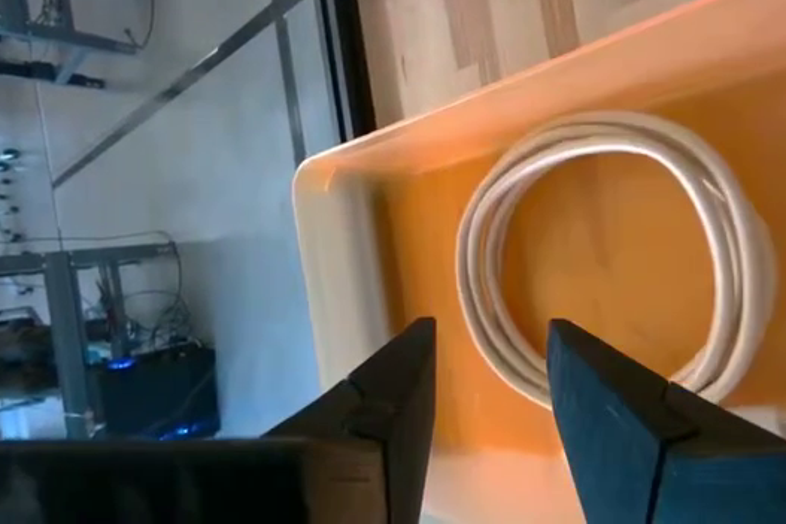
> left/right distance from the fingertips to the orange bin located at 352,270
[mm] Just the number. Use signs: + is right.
-72
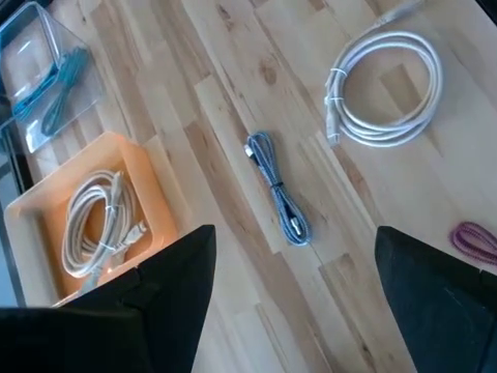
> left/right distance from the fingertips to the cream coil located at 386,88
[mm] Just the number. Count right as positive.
138
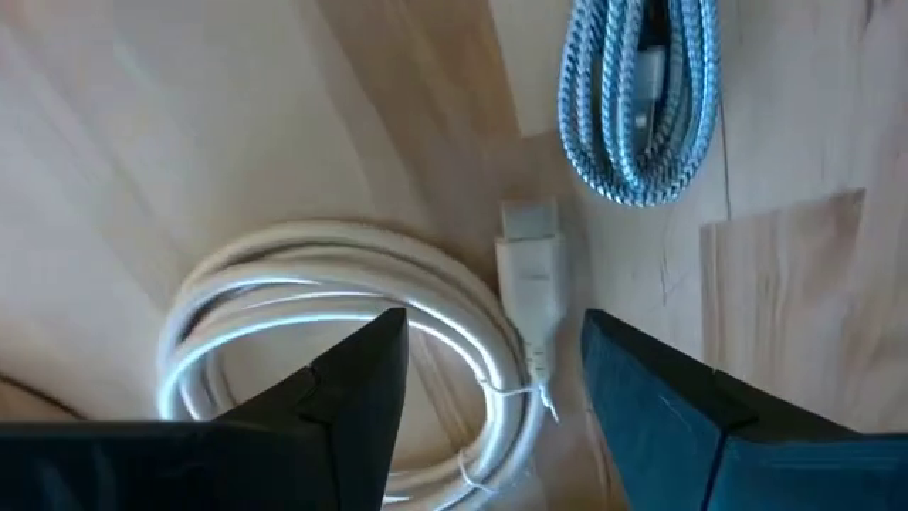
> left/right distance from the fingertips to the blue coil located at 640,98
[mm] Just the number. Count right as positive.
33
